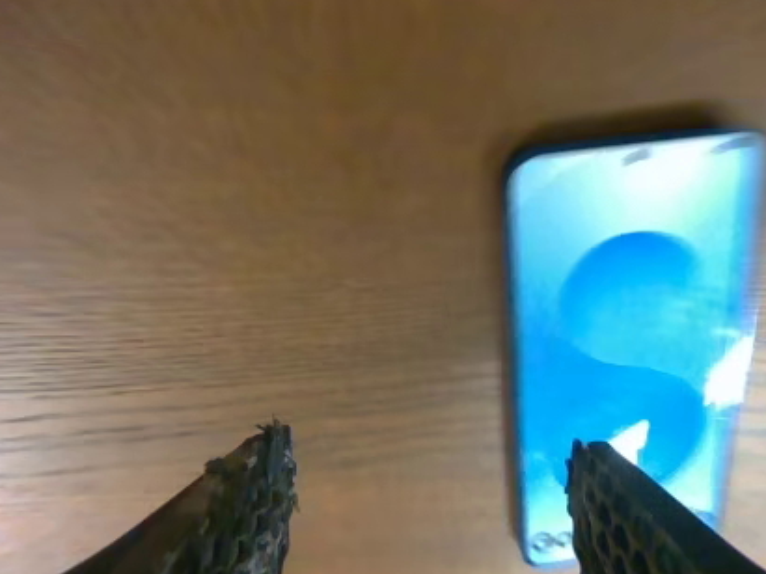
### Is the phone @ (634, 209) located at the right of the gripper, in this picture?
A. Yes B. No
A

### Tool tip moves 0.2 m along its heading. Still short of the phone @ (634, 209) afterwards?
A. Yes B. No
B

